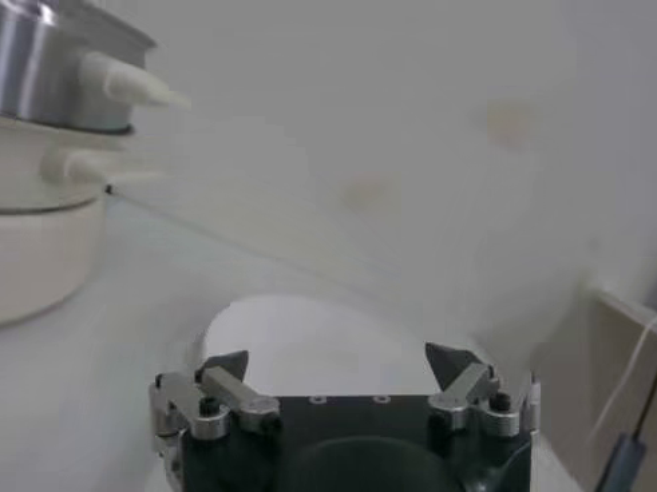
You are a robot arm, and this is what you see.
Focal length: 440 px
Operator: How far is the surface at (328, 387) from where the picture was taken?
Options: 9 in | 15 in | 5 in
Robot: 15 in
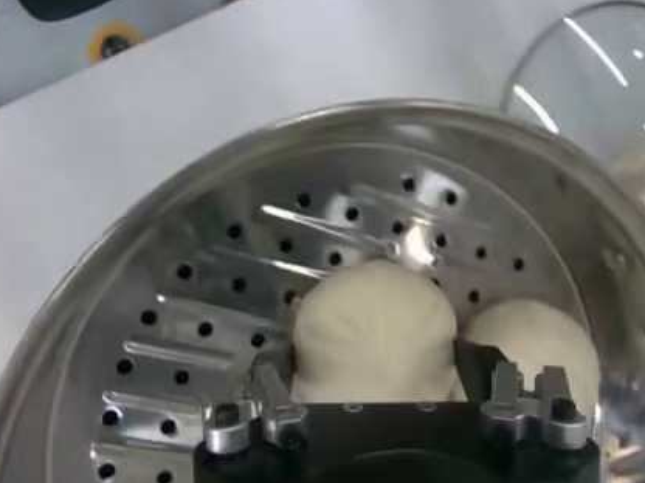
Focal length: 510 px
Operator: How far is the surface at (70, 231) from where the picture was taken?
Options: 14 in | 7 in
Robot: 14 in
